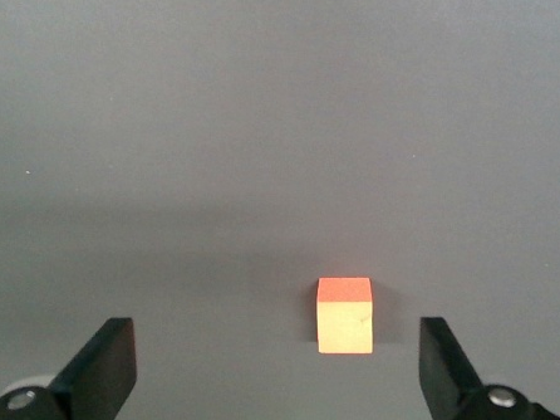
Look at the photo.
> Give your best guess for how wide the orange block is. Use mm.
60
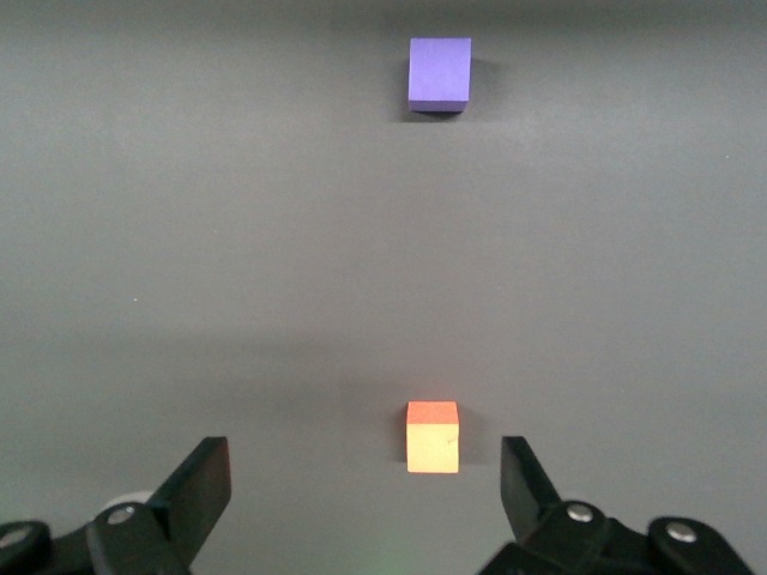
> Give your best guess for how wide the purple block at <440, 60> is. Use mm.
61
